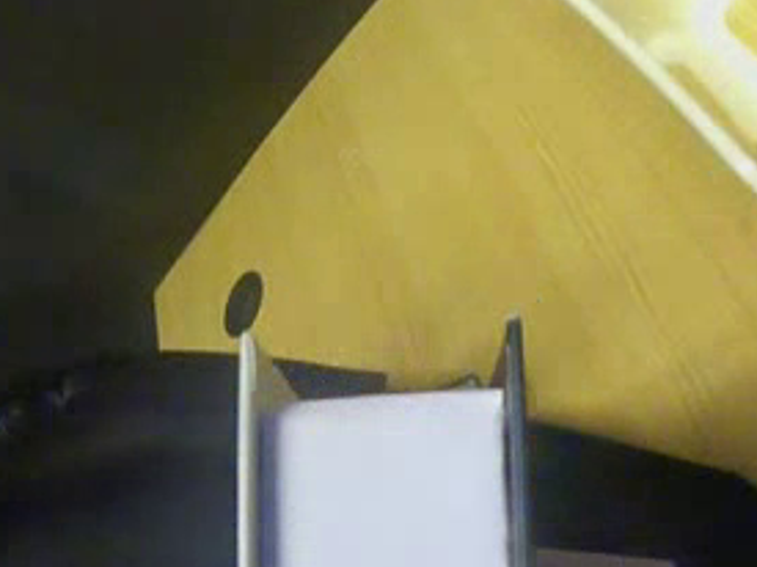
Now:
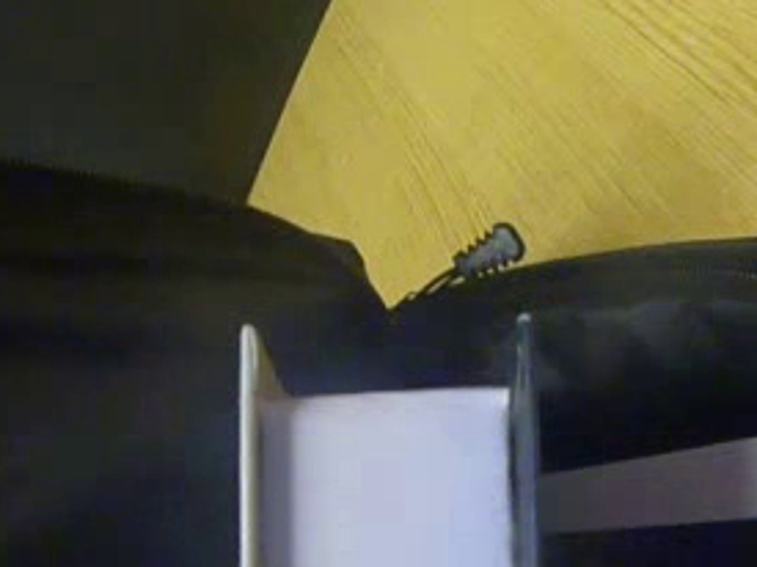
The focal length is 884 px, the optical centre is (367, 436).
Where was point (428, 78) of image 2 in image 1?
[392, 179]
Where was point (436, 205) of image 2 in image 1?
[380, 289]
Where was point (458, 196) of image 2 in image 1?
[399, 287]
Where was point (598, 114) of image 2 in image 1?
[519, 261]
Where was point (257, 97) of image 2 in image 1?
[236, 141]
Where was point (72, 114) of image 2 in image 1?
[79, 133]
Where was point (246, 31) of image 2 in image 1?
[243, 88]
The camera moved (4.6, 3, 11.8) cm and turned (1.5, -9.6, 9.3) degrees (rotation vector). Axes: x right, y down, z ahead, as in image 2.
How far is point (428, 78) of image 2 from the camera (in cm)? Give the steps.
Same point in image 1: (392, 179)
Lens distortion: too large to triangulate
Depth: about 41.8 cm
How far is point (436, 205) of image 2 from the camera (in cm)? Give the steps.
Same point in image 1: (380, 289)
Lens distortion: too large to triangulate
Depth: about 41.1 cm
